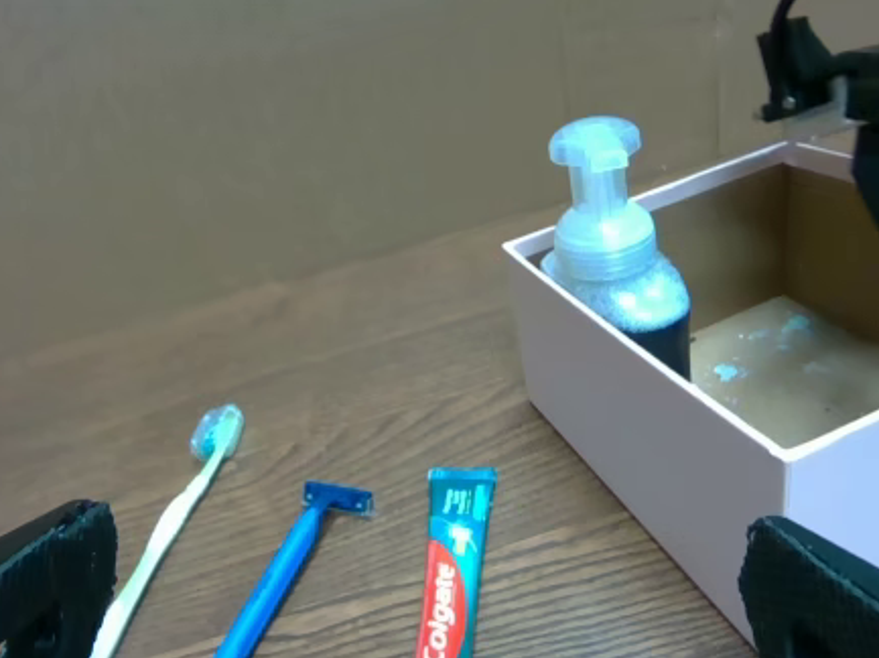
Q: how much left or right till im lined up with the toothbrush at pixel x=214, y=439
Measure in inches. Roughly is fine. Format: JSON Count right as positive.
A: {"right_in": -5}
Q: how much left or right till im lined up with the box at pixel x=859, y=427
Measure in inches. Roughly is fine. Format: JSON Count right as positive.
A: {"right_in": 5}
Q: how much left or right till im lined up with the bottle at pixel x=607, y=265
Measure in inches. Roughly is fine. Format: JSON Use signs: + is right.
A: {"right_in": 3}
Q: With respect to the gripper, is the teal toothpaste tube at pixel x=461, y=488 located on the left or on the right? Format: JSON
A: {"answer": "right"}
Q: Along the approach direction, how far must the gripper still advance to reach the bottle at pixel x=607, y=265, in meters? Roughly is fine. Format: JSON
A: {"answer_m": 0.18}
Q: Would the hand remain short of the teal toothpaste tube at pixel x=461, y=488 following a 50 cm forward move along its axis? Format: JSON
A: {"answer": false}
